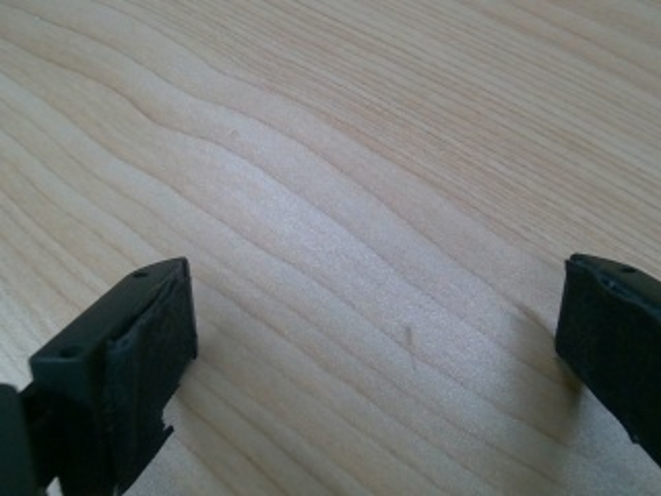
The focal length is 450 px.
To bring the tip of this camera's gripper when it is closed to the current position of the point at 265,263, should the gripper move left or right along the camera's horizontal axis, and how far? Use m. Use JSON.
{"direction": "left", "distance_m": 0.027}

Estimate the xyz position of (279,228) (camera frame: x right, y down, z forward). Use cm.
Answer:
(-1.3, -0.5, 11.6)

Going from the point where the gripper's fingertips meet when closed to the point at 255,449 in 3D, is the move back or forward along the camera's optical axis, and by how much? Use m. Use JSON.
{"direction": "back", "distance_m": 0.020}

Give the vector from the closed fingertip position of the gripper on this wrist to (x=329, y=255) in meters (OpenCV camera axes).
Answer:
(-0.011, -0.005, 0.000)

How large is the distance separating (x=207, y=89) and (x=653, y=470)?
14.9 cm

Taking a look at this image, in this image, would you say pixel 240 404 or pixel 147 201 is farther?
pixel 147 201

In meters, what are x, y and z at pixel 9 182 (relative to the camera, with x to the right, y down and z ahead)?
(-0.087, -0.018, 0.123)

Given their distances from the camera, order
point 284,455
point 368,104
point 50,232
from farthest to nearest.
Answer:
point 368,104, point 50,232, point 284,455

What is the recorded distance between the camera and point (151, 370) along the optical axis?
6.9 cm

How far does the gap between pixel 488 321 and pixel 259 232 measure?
60 millimetres

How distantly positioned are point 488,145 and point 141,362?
4.21 inches

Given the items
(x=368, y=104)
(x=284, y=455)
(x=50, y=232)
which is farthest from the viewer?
(x=368, y=104)

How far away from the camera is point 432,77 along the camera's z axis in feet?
0.47

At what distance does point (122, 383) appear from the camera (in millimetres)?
61

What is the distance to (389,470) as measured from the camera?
9.0cm

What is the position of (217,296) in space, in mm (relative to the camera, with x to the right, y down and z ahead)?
(-27, 12, 107)

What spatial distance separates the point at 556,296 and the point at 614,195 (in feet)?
0.12

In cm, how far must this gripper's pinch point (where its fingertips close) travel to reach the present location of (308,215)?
2.3

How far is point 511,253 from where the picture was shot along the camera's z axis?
11.2cm

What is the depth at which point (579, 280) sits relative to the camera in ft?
0.26

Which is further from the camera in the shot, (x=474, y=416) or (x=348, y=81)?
(x=348, y=81)

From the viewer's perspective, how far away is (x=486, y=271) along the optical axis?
110mm

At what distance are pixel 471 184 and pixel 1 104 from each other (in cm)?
14.2

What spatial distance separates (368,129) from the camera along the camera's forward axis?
0.13 metres

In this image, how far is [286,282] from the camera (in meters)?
0.11

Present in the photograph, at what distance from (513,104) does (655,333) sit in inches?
3.65
